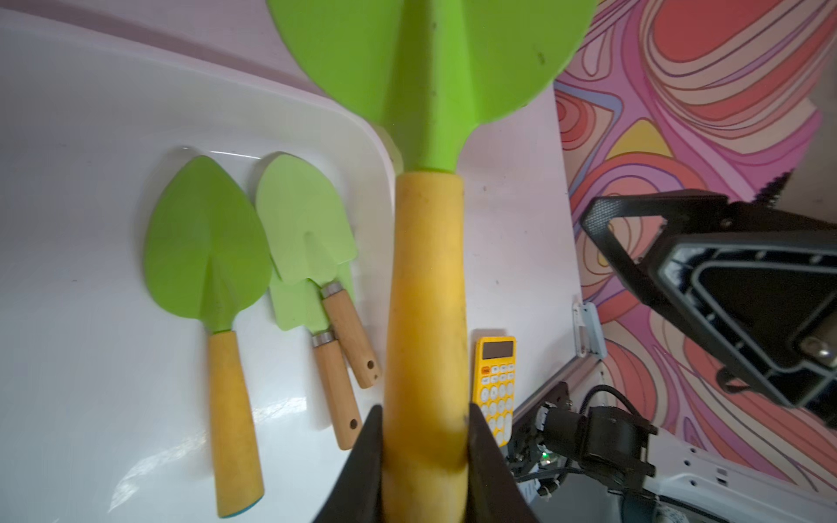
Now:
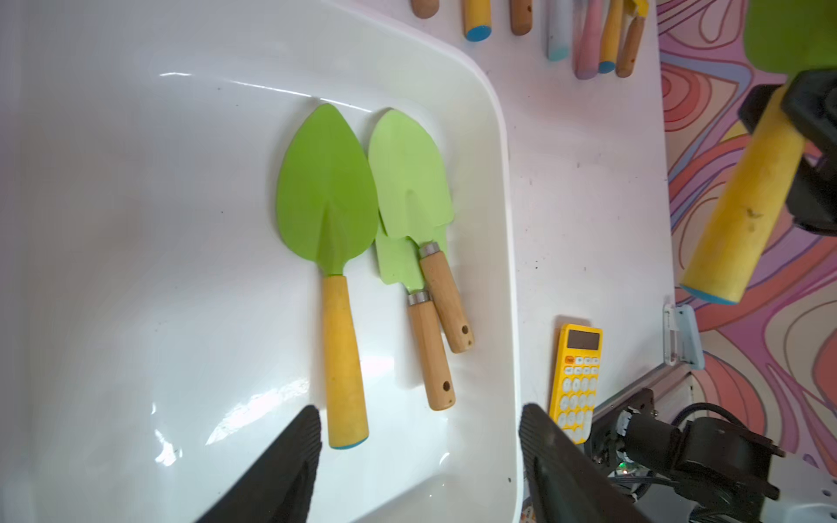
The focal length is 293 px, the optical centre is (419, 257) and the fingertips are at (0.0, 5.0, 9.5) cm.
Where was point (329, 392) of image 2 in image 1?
[216, 458]
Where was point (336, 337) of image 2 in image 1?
[223, 398]
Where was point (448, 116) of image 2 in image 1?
[342, 158]
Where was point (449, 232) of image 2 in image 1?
[354, 268]
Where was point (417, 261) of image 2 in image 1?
[320, 301]
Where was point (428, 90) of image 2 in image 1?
[316, 137]
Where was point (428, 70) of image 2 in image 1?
[311, 121]
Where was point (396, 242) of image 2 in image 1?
[294, 286]
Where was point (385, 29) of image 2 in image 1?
[260, 91]
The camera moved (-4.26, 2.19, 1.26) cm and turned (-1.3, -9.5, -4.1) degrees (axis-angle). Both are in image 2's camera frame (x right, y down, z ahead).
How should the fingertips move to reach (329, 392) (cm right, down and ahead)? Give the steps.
In image 1: (216, 458)
Lens distortion: small
With the camera's turn undone = (216, 458) rotated by (1.3, 9.5, 4.1) degrees = (272, 418)
Shift in x = 272 - 329 = -57 px
Pixels from centre = 272 - 419 = -147 px
Depth = (focal length * move right - pixels from centre * move ahead) / shift = (293 * (-4.26) - (-147) * 1.26) / (-57) = (-1248.18 - (-185.22)) / (-57) = -1062.96 / (-57) = 18.6 cm
Right of the camera: about -5.7 cm
Down from the camera: about 8.1 cm
Offset = (right, down, depth) - fingertips = (-5.7, 8.1, 18.6) - (0.0, 5.0, 9.5) = (-5.7, 3.1, 9.1) cm
Would closing now pinch that exact spot? no
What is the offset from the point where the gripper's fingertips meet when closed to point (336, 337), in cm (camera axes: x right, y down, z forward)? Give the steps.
In image 1: (223, 398)
Lens distortion: small
With the camera's turn undone = (223, 398) rotated by (1.3, 9.5, 4.1) degrees = (280, 366)
Shift in x = 280 - 336 = -56 px
Pixels from centre = 280 - 419 = -139 px
Depth = (focal length * move right - pixels from centre * move ahead) / shift = (293 * (-4.26) - (-139) * 1.26) / (-56) = (-1248.18 - (-175.14)) / (-56) = -1073.04 / (-56) = 19.2 cm
Right of the camera: about -5.5 cm
Down from the camera: about 5.0 cm
Offset = (right, down, depth) - fingertips = (-5.5, 5.0, 19.2) - (0.0, 5.0, 9.5) = (-5.5, 0.0, 9.7) cm
Would closing now pinch that exact spot? no
